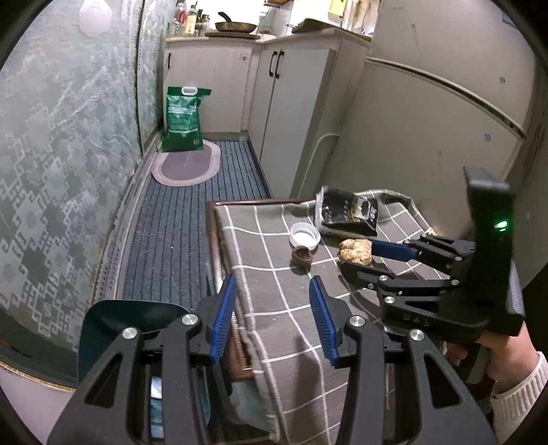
farther object (point (326,167) | point (276,167)) ... point (276,167)
sensor-to-point (431,141) distance ... 24.9 cm
3D dist point (403,174) to point (168,79) ... 131.6 cm
deeper of point (168,79) and point (138,148) ... point (168,79)
point (403,174) vs point (184,203) farther ... point (184,203)
est. distance point (326,167) to point (184,203) ... 61.1 cm
